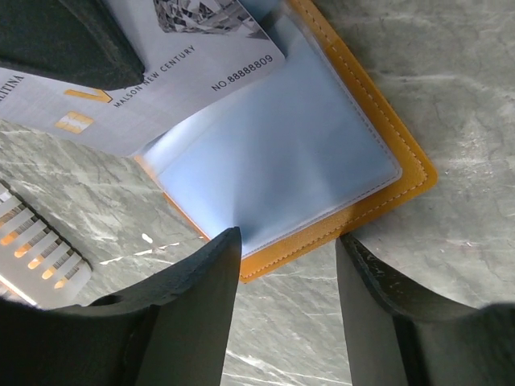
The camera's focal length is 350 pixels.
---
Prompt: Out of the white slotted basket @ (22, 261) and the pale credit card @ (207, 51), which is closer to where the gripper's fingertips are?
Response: the pale credit card

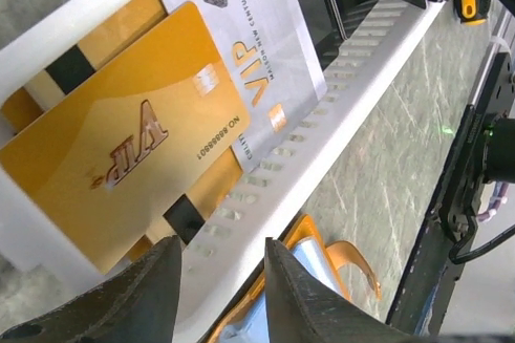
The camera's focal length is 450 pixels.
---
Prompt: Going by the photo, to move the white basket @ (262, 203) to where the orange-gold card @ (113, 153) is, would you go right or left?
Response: left

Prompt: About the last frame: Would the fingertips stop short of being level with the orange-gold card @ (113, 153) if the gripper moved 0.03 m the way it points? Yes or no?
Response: no

